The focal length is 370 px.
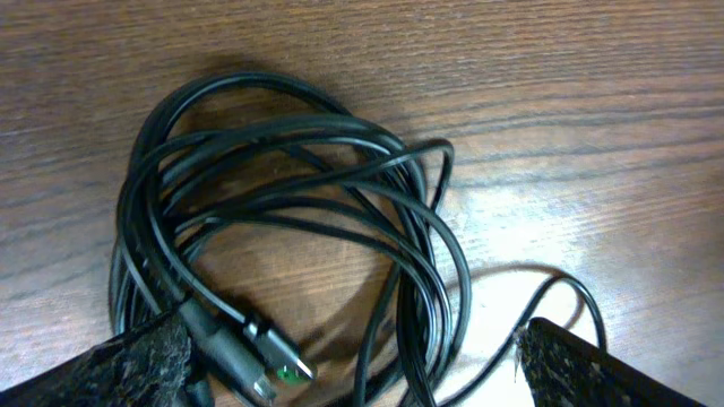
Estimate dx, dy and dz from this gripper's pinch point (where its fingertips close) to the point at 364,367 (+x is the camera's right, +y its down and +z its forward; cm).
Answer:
(0.2, 2.4, 3.4)

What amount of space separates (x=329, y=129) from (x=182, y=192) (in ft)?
0.15

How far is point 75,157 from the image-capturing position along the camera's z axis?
0.10 m

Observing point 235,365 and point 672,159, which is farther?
point 672,159

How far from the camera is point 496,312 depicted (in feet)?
0.50

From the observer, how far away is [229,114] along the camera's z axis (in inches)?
4.34

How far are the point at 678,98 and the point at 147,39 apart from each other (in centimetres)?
19.7

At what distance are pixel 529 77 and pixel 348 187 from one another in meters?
0.08

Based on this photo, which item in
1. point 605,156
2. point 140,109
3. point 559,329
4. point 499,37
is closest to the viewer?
point 559,329

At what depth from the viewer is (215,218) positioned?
0.354 feet

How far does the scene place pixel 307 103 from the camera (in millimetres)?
115

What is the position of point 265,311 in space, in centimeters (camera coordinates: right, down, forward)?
(-3.4, 3.7, 12.7)

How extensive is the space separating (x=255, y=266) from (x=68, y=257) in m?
0.05

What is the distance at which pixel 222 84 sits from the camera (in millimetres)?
103

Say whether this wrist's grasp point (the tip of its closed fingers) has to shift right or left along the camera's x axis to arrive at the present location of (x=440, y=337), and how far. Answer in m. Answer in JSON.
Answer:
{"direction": "right", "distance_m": 0.029}

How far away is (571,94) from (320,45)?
96 millimetres

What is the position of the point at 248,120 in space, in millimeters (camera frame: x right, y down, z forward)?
(-35, -26, 112)

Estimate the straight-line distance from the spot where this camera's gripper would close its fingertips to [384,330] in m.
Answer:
0.05

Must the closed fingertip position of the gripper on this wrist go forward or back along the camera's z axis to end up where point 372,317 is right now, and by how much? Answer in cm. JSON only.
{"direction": "forward", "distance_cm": 3.8}

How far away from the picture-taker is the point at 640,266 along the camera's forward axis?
0.17m

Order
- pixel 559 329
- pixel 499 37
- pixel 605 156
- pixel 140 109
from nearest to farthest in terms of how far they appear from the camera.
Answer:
pixel 559 329 → pixel 140 109 → pixel 499 37 → pixel 605 156

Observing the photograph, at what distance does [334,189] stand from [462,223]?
0.167ft

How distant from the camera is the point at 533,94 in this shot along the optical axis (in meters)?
0.13

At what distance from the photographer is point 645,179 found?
15.6cm

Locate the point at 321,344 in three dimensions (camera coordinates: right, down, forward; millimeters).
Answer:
(-15, 52, 135)

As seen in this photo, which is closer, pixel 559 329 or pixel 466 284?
pixel 559 329

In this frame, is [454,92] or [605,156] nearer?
[454,92]
